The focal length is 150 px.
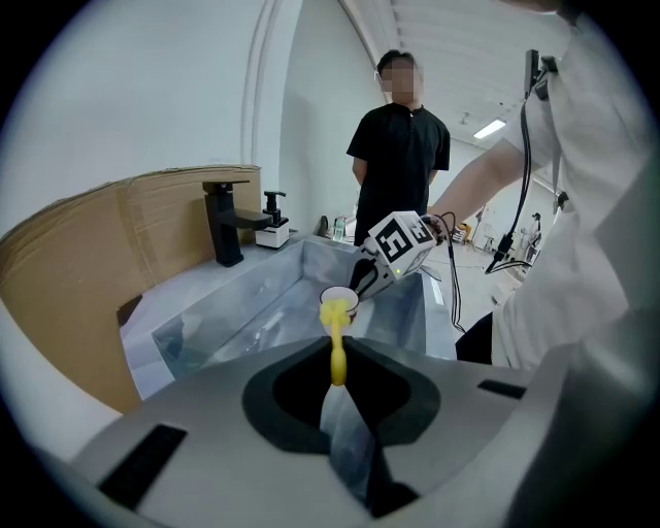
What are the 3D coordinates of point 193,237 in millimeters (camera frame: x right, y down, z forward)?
(-295, -52, 262)

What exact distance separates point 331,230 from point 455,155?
4.371 metres

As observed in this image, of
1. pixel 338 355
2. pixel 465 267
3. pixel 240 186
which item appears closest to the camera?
pixel 338 355

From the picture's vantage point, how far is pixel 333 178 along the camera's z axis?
1.274 metres

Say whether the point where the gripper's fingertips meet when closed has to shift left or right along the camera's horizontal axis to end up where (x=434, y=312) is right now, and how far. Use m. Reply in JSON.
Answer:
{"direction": "right", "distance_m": 0.171}

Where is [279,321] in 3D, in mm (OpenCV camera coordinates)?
(-128, 143, 352)

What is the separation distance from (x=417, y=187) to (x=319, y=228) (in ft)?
2.696

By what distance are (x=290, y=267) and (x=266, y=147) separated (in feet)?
1.169

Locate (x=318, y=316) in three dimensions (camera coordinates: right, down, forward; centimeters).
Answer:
(-3.7, 13.5, 37.8)

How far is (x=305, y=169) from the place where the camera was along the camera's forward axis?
2.974 ft

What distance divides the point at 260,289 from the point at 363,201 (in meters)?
0.715

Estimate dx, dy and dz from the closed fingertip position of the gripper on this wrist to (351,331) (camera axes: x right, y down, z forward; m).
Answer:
(0.034, 0.106, 0.228)

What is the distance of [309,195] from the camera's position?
104.0cm

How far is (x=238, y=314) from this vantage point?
0.978 feet

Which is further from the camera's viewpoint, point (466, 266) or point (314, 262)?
point (466, 266)

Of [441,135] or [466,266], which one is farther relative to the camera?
[466,266]

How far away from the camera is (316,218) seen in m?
1.203

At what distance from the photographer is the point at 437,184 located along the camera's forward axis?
3.099 metres

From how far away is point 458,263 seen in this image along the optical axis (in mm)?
2404

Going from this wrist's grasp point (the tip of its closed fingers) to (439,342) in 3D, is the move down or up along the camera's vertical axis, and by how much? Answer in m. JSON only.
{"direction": "down", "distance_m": 0.063}

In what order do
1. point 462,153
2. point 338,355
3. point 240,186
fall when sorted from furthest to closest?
1. point 462,153
2. point 240,186
3. point 338,355

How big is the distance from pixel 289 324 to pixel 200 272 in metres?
0.227

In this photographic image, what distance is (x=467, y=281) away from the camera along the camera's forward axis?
1959 millimetres

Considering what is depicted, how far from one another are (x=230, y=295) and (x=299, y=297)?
0.197 m

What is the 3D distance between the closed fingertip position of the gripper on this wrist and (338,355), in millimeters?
19

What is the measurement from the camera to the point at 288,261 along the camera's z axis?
0.416 meters

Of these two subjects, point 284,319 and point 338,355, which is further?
point 284,319
